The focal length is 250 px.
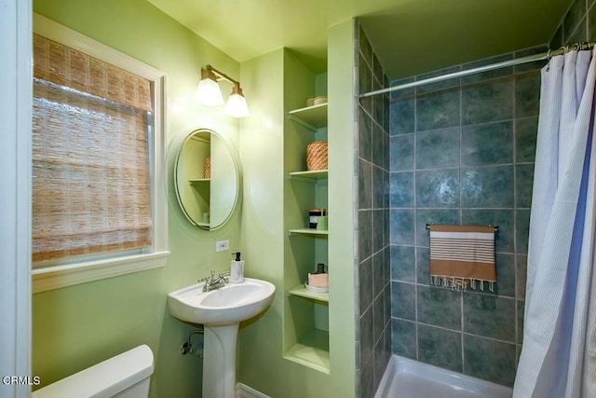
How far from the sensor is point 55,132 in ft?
3.43

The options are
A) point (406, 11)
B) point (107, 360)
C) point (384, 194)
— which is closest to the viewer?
point (107, 360)

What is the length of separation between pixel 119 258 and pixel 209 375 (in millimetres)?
841

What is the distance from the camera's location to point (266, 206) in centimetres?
176

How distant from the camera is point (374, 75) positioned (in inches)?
70.8

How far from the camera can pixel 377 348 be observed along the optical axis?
1.78 metres

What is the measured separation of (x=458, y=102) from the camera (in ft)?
6.34

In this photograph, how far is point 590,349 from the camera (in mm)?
873

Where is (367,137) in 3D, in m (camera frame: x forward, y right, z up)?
(1.61, 0.44, 0.39)

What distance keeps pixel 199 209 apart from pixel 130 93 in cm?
71

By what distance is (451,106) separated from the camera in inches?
77.1

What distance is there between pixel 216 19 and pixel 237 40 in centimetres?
20

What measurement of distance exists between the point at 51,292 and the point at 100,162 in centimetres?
57

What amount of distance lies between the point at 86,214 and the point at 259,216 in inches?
37.4

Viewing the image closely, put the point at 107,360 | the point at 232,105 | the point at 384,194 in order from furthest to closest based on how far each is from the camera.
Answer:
the point at 384,194 > the point at 232,105 > the point at 107,360

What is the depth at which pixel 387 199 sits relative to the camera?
2119 millimetres

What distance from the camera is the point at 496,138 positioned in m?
1.82

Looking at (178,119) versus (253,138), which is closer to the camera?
(178,119)

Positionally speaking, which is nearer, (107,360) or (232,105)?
(107,360)

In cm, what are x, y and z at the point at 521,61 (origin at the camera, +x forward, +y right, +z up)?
(106, 94, 58)

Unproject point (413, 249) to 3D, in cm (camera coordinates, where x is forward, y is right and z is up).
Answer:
(207, 94, -41)

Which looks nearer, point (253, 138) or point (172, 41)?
point (172, 41)

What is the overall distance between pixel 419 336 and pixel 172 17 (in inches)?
111
